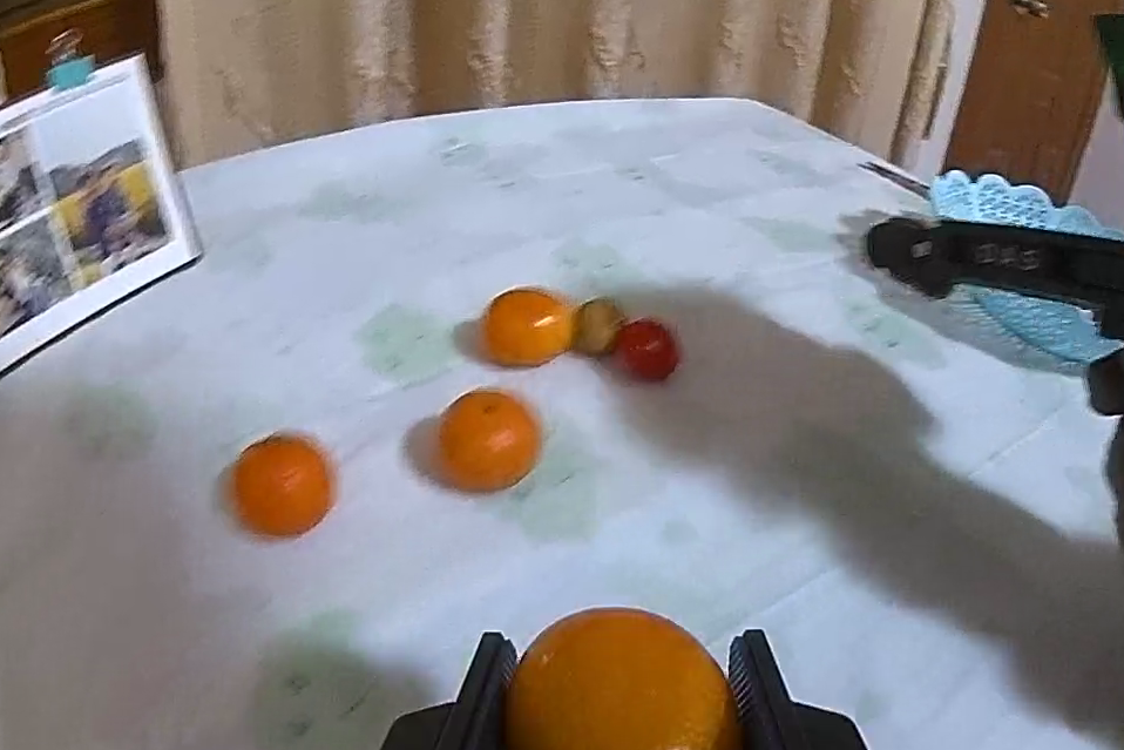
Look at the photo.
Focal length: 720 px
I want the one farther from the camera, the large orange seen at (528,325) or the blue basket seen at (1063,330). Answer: Looks like the blue basket.
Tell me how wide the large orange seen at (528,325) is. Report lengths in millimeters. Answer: That'd be about 41 mm.
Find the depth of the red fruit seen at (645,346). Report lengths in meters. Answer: It's about 0.320 m away.
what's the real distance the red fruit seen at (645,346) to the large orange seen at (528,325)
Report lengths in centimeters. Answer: ~5.3 cm
